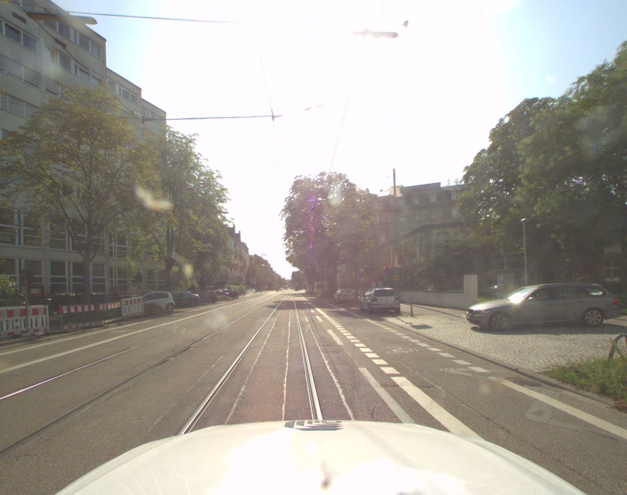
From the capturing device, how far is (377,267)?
225 ft

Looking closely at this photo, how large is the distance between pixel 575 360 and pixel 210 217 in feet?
104

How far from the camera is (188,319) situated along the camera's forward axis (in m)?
17.3

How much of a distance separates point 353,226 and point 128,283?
24.6 meters

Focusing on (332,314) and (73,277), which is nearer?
(332,314)

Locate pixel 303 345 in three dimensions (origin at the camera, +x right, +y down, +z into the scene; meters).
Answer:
(-0.24, 2.44, 8.52)

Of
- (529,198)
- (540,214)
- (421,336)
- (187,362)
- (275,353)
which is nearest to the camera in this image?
(187,362)

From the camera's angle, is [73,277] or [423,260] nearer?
[73,277]

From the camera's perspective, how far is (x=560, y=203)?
18.5 metres

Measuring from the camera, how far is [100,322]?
16753 mm

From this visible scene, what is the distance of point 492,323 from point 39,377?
39.7 ft

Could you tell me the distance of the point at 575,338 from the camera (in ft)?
29.6

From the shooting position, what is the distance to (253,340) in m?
9.70

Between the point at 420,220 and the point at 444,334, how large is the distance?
5808cm

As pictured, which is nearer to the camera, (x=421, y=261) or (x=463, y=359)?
(x=463, y=359)

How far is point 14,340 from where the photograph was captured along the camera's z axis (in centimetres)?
1018

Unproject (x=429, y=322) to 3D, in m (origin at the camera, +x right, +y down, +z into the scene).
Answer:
(4.77, 3.09, 14.26)

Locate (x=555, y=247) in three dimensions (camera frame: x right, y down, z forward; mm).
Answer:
(14552, 89, 21436)

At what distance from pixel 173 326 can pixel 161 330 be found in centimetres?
153

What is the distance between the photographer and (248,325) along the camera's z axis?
13953 millimetres

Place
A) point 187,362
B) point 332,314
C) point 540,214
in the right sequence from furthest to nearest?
point 540,214 → point 332,314 → point 187,362

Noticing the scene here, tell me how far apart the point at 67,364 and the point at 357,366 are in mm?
5848

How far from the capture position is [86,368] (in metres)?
6.44
